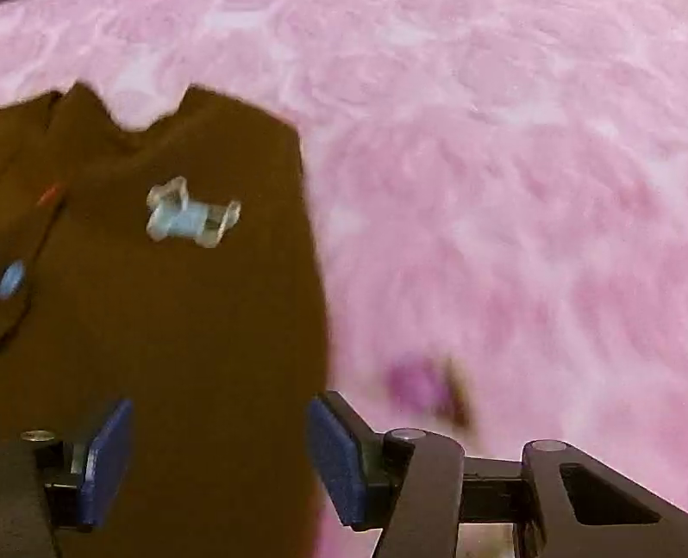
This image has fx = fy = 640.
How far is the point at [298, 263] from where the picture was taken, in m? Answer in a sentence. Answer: That's 0.336 m.
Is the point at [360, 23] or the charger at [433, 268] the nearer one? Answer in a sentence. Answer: I can't spot any charger.
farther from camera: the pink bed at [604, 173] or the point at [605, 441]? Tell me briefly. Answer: The pink bed at [604, 173].
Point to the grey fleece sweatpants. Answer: I can't find the grey fleece sweatpants in this picture.
